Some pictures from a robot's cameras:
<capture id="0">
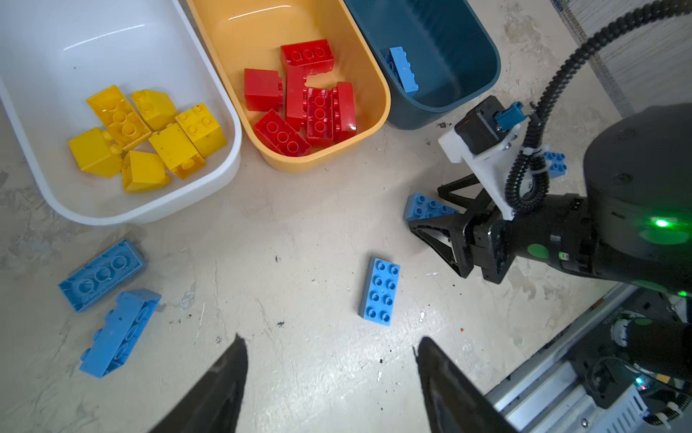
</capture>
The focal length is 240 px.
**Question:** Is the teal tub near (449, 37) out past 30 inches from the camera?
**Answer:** no

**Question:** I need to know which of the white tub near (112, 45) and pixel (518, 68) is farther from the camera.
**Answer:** pixel (518, 68)

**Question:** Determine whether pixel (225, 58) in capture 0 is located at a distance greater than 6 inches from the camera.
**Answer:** yes

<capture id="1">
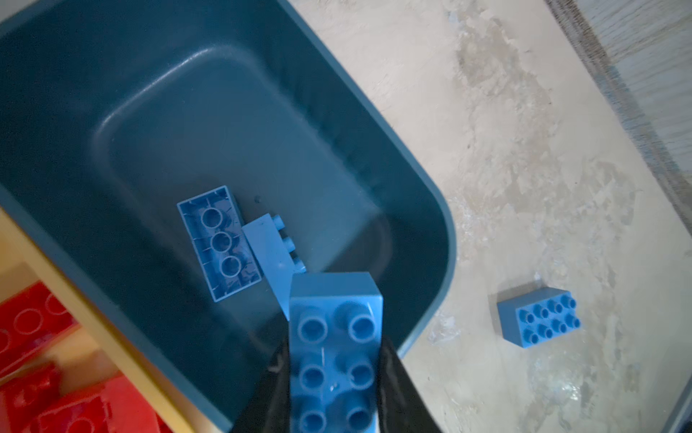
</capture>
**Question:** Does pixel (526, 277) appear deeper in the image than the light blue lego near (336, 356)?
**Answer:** yes

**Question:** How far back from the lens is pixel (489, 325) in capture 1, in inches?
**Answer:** 8.7

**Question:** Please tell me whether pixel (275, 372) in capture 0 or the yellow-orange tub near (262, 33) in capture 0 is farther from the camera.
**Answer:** yellow-orange tub near (262, 33) in capture 0

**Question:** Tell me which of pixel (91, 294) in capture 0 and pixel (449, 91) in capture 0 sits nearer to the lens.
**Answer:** pixel (91, 294) in capture 0

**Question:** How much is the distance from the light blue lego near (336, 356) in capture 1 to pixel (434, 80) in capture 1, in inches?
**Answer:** 9.4

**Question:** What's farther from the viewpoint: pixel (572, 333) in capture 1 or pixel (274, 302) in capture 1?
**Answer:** pixel (572, 333) in capture 1

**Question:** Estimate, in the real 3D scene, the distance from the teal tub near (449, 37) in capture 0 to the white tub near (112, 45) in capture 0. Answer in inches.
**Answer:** 17.6

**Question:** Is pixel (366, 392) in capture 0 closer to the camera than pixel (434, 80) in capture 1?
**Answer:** no

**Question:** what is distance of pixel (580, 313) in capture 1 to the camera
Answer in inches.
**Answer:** 9.6

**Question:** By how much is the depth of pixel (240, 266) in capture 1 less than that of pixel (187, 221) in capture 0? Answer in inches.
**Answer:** 4.0

